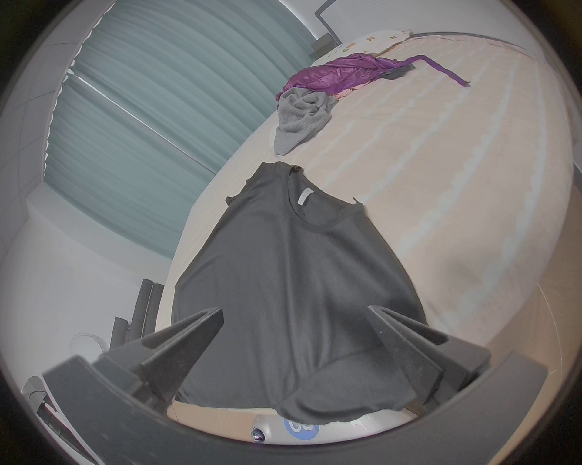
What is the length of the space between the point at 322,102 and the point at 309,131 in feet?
0.42

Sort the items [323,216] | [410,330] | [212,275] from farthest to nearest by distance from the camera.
[212,275] → [323,216] → [410,330]

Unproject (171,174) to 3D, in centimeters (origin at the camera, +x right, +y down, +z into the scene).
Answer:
(-129.9, -62.7, 139.1)

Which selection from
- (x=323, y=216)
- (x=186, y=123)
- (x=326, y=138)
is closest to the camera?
(x=323, y=216)

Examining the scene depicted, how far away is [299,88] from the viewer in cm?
34.0

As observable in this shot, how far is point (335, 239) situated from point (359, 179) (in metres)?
0.09

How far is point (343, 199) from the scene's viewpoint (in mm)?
203

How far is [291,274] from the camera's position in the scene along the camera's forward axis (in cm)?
19.7

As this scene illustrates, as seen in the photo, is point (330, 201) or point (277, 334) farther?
point (330, 201)

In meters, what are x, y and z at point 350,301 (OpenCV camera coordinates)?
(0.056, 0.065, 0.136)

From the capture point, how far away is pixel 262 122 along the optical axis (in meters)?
1.31

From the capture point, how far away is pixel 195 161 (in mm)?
1383

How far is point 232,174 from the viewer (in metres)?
0.75

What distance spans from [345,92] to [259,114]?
1229mm

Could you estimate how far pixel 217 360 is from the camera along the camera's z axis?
8.27 inches

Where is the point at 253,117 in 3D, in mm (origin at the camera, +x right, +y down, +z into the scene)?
(-356, -1089, 1257)

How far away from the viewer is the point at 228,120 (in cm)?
121.7

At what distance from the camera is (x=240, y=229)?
0.35 m

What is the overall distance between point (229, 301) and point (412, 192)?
12.56 inches

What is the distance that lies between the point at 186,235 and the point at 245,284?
84.1 cm

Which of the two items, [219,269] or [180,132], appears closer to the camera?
[219,269]

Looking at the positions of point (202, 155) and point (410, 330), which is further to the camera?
point (202, 155)

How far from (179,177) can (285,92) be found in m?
1.65
